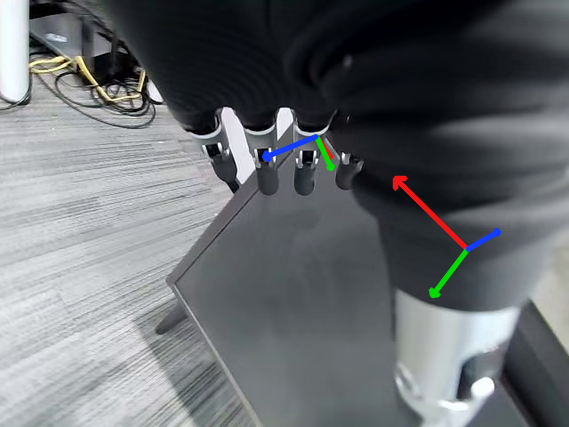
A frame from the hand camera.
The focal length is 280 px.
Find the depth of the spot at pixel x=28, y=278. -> Somewhere near 0.582 m.
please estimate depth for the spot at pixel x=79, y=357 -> The depth is 0.570 m.
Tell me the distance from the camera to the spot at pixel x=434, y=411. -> Close to 0.090 m.
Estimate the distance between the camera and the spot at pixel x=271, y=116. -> Looks like 0.116 m.
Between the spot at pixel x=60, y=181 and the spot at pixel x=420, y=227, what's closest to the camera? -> Looks like the spot at pixel x=420, y=227.
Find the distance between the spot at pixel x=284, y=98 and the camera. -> Looks like 0.078 m.
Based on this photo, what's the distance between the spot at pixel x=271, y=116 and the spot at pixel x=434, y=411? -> approx 0.122 m
